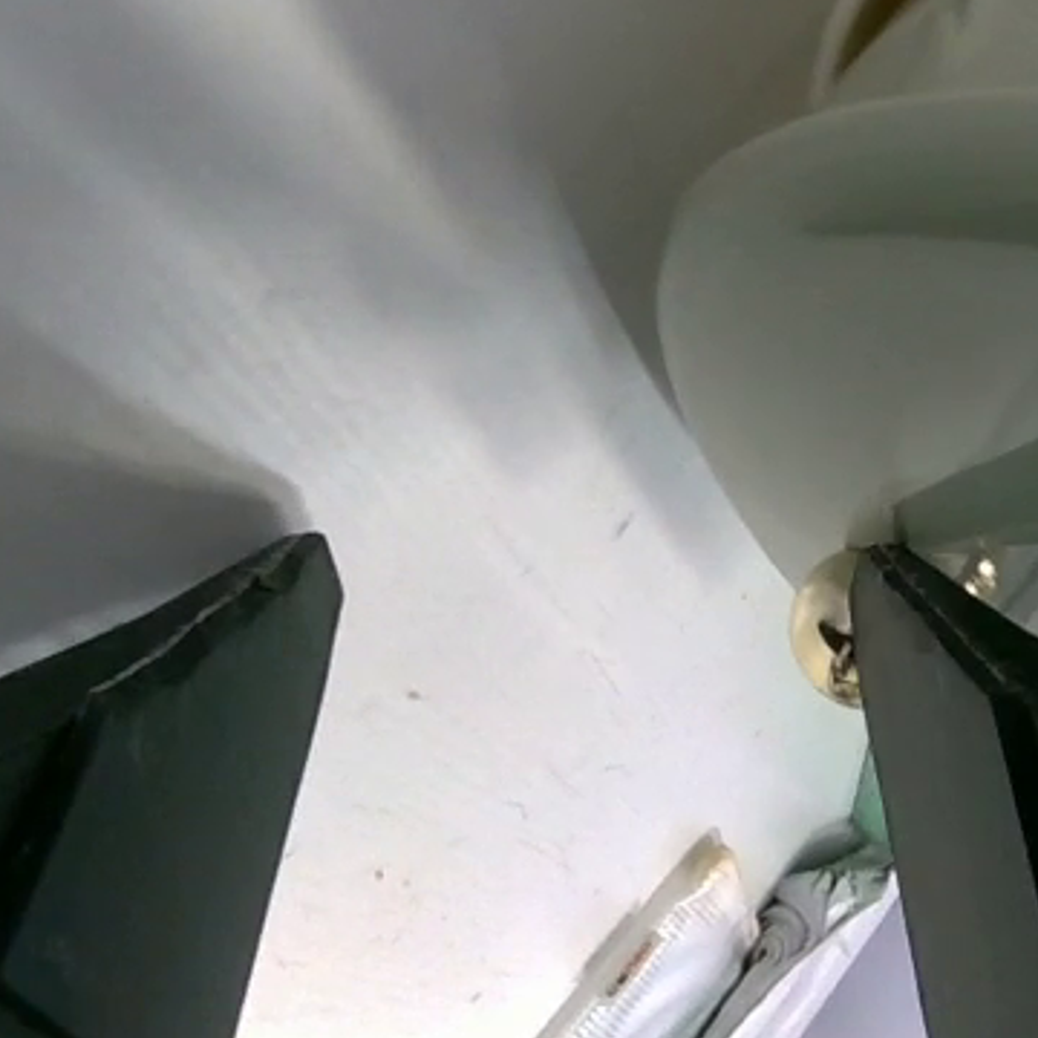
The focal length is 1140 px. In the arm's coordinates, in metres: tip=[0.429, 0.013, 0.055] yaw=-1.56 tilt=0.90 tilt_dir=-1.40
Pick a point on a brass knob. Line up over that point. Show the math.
Brass knob: pixel (826, 627)
Spot straight below the gripper: (426, 461)
Gap right in the picture: about 0.025 m
Gap up in the picture: about -0.018 m
Picture right, in the arm's axes = (cos(yaw), sin(yaw)) = (cos(-1.56), sin(-1.56)) = (0.011, -1.000)
Picture up, in the arm's axes = (-sin(yaw), cos(yaw)) = (1.000, 0.011)
Move = gap right * picture right + gap up * picture up = 0.025 * (0.011, -1.000) + (-0.018) * (1.000, 0.011) = (-0.018, -0.025) m
Target = tip + move = (0.429, 0.013) + (-0.018, -0.025) = (0.411, -0.012) m
Distance to move = sqrt((-0.018)^2 + (-0.025)^2) = 0.031 m
Lined up before the move (within 0.02 m)? 0.031 >= 0.02, so no
